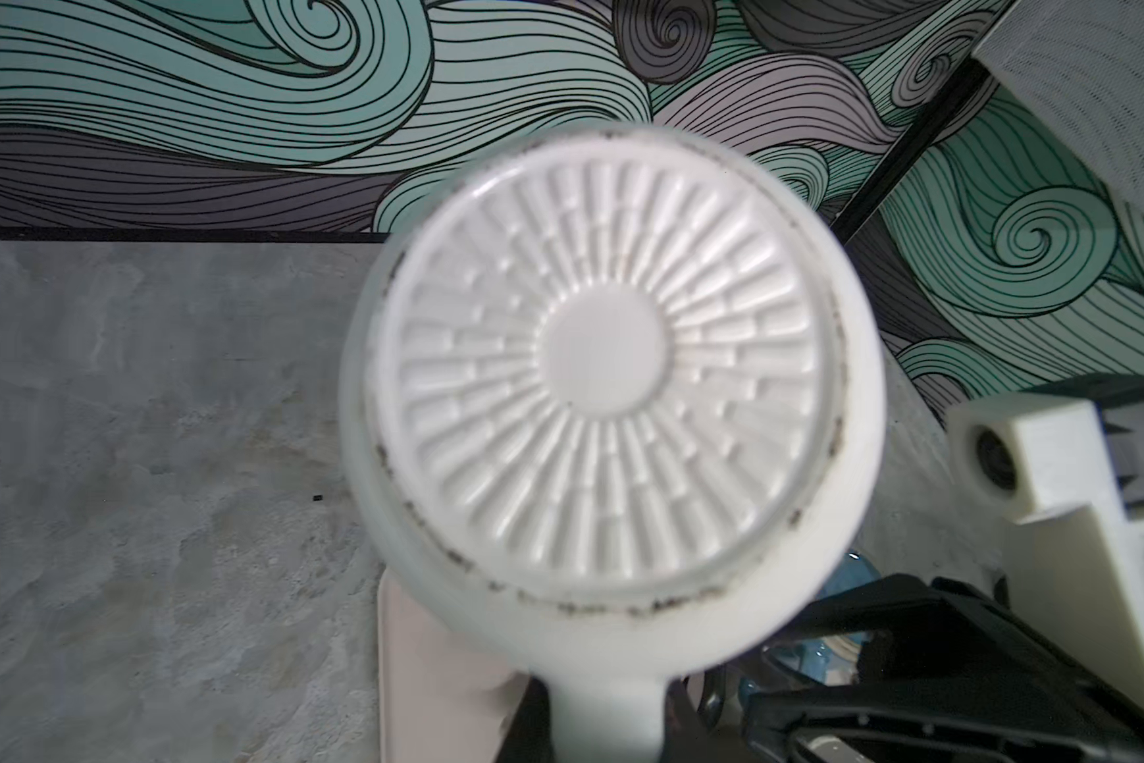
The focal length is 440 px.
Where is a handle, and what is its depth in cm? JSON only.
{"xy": [592, 750], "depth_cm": 6.6}
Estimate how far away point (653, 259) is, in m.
0.08
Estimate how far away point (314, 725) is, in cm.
28.6
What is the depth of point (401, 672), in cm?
31.2
